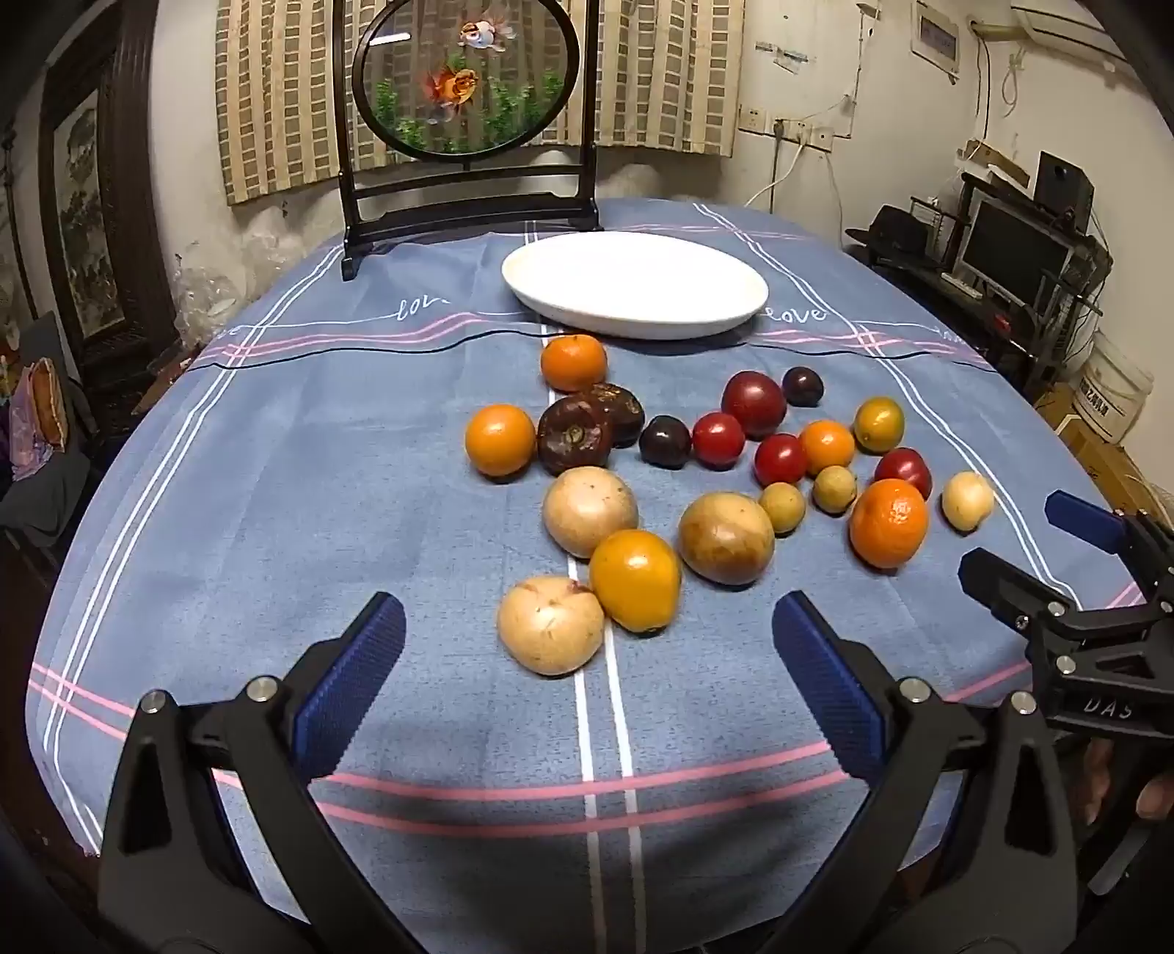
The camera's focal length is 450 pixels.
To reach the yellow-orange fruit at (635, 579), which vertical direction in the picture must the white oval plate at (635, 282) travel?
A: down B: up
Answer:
A
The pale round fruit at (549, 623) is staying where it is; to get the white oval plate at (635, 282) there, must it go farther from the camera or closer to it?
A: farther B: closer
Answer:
B
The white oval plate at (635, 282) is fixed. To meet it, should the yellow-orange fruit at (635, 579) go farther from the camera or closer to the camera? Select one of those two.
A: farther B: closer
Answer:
A
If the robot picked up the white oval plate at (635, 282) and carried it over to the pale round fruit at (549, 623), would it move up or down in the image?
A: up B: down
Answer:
B
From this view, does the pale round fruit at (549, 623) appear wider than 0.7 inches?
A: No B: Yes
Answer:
B
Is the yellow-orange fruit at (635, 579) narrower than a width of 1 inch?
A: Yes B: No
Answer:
B
